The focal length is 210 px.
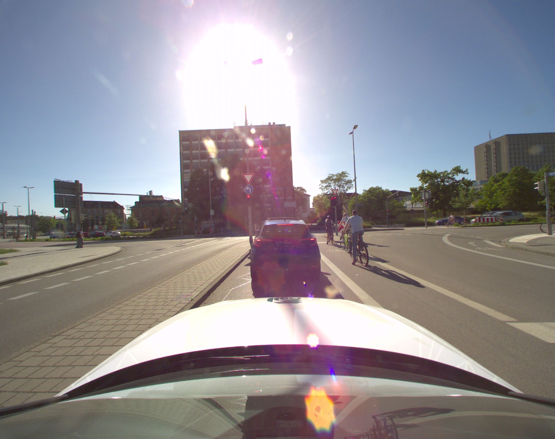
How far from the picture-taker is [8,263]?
35.6 feet

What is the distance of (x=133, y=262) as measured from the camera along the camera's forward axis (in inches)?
341

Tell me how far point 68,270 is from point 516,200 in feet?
232

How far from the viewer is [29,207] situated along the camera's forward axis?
189ft

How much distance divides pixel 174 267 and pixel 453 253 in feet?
35.7

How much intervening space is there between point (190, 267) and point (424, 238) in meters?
14.1

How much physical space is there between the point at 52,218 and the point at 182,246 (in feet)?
226

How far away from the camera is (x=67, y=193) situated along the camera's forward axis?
1891 centimetres

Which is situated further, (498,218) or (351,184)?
(351,184)

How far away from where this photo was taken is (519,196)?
45249 millimetres

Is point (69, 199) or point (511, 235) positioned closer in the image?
point (511, 235)

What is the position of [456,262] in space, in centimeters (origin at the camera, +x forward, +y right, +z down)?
(688, 579, 145)

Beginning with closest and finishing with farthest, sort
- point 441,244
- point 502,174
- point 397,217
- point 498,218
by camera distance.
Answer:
point 441,244, point 498,218, point 397,217, point 502,174

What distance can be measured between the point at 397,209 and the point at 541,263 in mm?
41402

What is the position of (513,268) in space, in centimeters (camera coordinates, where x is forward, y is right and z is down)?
(596, 667, 142)

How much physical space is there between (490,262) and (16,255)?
27151mm

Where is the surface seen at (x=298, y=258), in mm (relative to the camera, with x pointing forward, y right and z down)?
(4981, 407, 954)

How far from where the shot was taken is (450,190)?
42660 millimetres

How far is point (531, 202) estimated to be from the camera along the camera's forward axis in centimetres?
4457

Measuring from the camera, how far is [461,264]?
6.55 metres

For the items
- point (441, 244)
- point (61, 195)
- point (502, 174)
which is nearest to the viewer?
point (441, 244)

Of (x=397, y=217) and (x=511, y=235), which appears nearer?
(x=511, y=235)

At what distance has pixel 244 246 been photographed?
11.2m
